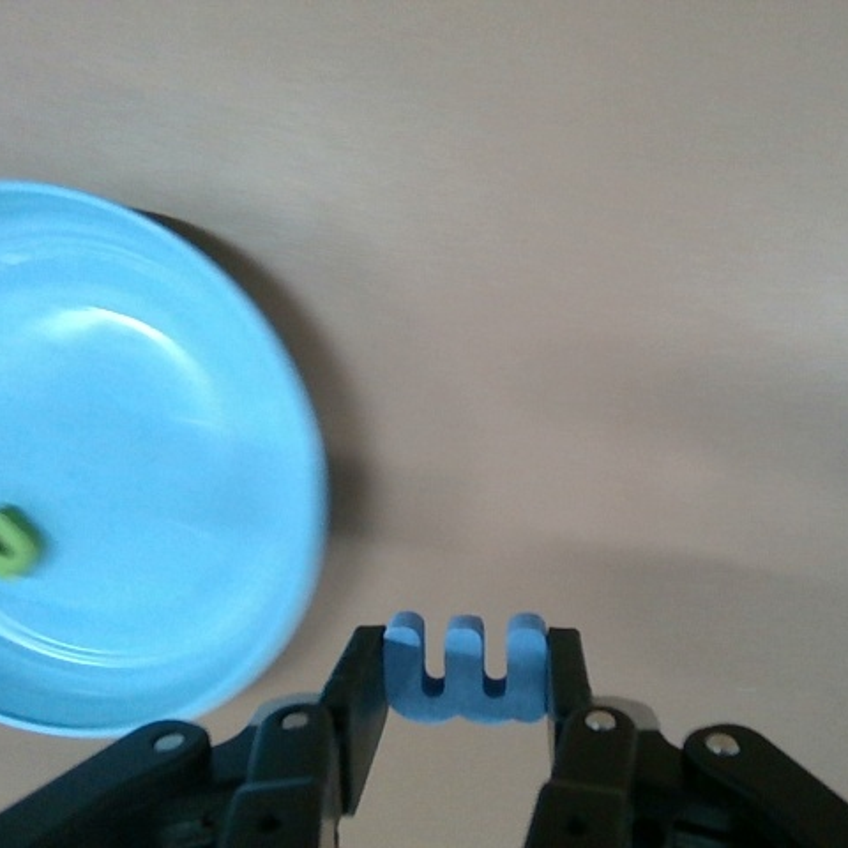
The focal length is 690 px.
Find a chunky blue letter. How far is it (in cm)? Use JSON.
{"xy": [469, 668], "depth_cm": 14.7}
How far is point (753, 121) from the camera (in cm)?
22.5
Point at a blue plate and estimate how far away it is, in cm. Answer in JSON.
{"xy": [112, 407], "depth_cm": 25.1}
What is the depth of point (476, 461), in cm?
25.3
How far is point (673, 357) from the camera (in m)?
0.242
